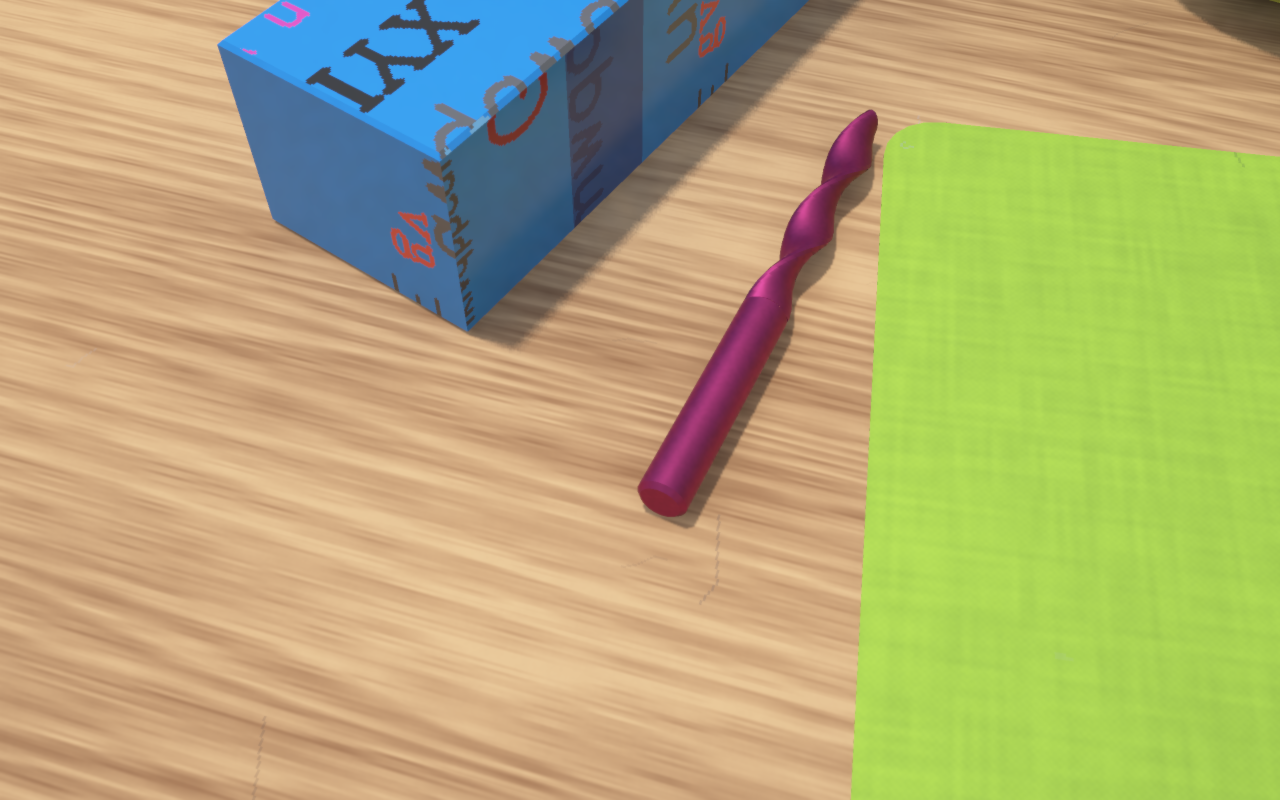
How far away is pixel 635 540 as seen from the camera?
0.20 metres

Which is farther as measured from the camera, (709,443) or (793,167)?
(793,167)

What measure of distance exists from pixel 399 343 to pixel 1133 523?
12.4 cm

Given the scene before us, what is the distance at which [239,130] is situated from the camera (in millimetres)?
252

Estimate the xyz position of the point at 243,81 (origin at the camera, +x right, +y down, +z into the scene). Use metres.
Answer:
(-0.065, -0.052, 0.208)

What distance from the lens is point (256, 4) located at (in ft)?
0.91

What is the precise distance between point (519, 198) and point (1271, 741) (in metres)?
0.14

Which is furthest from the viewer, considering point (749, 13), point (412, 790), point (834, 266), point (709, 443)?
point (749, 13)

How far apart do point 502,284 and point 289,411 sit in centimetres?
4.2

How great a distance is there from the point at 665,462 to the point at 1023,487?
58 mm

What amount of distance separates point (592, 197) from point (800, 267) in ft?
0.14

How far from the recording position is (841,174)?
234 millimetres

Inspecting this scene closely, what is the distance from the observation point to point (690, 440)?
19.7 cm

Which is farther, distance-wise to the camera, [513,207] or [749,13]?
[749,13]

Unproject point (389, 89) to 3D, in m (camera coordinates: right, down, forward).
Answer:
(-0.039, -0.048, 0.197)

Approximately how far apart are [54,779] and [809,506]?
11.6 cm

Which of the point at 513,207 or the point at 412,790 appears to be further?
the point at 513,207

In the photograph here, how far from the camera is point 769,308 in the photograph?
0.701 feet

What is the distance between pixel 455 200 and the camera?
197 mm

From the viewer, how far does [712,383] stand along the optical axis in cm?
20.4

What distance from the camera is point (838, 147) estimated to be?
24.1 cm

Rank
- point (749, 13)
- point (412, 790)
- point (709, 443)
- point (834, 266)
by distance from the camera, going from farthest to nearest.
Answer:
point (749, 13) → point (834, 266) → point (709, 443) → point (412, 790)

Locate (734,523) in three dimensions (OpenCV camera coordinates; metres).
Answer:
(0.015, 0.019, 0.198)
